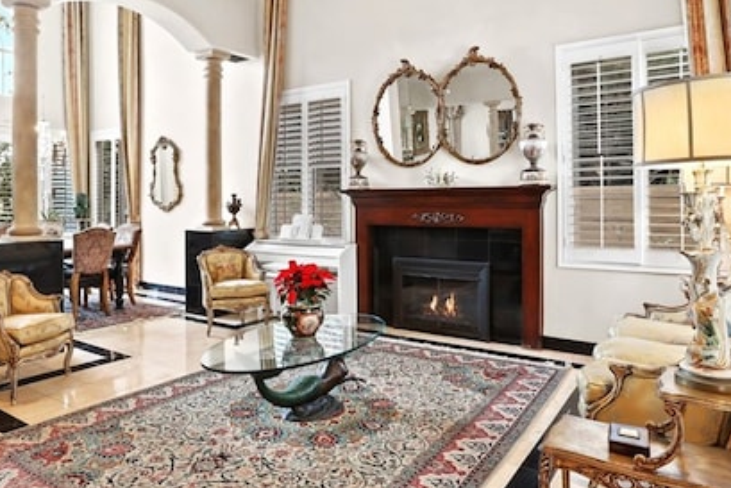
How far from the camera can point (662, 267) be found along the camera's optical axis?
488 cm

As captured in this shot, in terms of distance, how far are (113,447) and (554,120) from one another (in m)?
4.31

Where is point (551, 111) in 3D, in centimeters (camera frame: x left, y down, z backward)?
(-160, -118, -522)

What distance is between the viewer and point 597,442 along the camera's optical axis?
2368 millimetres

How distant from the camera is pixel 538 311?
5.31 metres

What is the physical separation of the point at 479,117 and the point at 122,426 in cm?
405

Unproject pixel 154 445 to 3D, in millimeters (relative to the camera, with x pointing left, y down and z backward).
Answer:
(1132, 1076, -2991)

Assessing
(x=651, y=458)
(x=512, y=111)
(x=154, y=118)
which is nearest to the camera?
(x=651, y=458)

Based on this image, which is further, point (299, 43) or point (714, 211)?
point (299, 43)

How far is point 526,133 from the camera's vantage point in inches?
209

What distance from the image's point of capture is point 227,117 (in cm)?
720

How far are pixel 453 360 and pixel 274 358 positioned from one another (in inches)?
76.5

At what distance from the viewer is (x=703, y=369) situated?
2227mm

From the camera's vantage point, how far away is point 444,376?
172 inches

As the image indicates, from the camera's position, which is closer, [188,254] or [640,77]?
[640,77]

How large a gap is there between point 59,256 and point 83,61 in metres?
5.18

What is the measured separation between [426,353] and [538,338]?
105cm

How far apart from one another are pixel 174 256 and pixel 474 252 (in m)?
4.37

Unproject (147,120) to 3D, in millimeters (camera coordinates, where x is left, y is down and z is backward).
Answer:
(3208, -1810, -7929)

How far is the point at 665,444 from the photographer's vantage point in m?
2.46

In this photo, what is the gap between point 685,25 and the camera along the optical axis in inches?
178

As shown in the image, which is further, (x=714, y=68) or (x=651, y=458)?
(x=714, y=68)

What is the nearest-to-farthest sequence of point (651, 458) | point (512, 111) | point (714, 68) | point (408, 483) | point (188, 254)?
1. point (651, 458)
2. point (408, 483)
3. point (714, 68)
4. point (512, 111)
5. point (188, 254)
